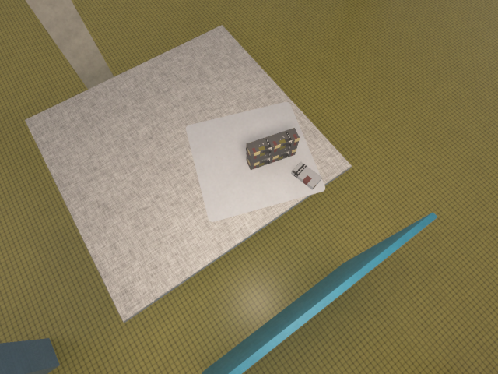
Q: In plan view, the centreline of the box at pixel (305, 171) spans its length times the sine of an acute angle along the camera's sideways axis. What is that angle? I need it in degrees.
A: 49 deg
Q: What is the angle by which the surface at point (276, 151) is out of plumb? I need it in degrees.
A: 0 deg
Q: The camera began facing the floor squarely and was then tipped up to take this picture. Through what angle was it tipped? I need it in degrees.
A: 23 deg
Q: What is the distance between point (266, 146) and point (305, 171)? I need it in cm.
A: 19.1 cm
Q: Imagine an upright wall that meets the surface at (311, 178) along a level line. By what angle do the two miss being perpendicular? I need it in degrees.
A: 0 deg
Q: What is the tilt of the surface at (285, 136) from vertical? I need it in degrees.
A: 90 deg
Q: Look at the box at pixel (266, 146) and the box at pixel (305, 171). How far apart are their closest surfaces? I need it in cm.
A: 4.3 cm
